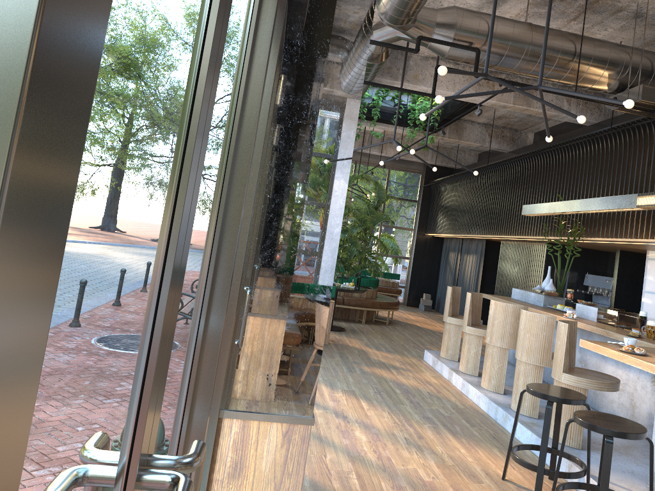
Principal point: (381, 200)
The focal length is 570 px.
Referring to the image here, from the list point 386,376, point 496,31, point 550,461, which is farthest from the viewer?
point 386,376

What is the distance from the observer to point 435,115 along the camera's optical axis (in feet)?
33.9

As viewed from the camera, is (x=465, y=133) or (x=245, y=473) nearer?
(x=245, y=473)

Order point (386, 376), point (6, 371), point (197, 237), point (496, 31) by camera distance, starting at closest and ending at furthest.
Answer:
point (6, 371) → point (197, 237) → point (496, 31) → point (386, 376)

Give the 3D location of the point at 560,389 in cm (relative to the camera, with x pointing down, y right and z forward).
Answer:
(137, 129, 411)

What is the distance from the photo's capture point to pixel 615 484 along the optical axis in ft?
12.8

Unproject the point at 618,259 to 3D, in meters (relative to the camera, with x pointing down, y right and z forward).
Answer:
(0.95, 3.78, 9.07)

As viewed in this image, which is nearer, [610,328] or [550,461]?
[550,461]

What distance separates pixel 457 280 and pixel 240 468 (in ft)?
39.9

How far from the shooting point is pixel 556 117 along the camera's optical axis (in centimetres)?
912

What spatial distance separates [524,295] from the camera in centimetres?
810

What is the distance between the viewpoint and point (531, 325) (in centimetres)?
544

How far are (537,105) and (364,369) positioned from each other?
4.79 m

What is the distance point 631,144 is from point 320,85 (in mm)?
5880

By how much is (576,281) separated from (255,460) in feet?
28.6

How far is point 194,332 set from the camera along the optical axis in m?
1.41

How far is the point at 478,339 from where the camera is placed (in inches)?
272

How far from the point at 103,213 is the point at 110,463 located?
0.38 m

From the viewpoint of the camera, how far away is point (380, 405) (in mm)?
5548

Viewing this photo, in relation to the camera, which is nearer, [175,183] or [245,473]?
[175,183]

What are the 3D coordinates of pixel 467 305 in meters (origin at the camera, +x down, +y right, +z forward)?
(1.32, 1.07, 7.07)

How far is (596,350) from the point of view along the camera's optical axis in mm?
4135

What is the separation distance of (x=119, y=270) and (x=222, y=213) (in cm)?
95
